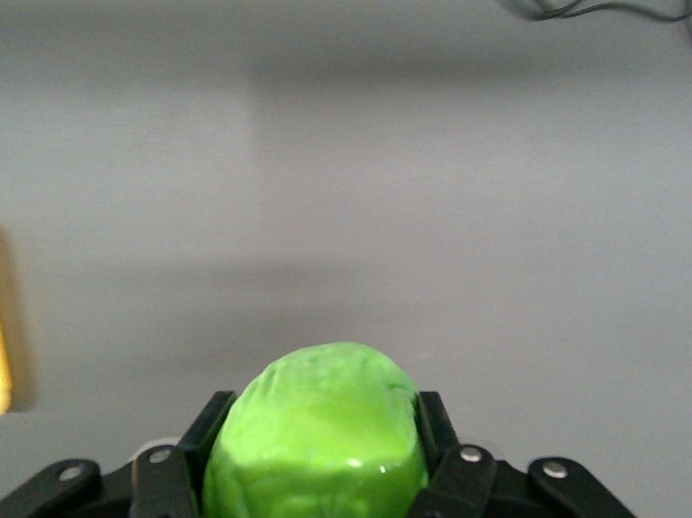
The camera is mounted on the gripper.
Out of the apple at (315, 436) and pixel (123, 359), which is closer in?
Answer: The apple at (315, 436).
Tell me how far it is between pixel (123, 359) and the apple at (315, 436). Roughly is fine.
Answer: 518 millimetres.
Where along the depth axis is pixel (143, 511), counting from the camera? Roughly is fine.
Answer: 85 millimetres.
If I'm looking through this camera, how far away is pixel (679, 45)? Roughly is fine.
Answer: 439 millimetres.
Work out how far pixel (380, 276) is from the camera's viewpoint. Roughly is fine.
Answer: 505 millimetres.
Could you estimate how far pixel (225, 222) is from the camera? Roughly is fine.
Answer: 504 millimetres.
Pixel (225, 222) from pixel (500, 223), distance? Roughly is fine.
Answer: 311 millimetres.
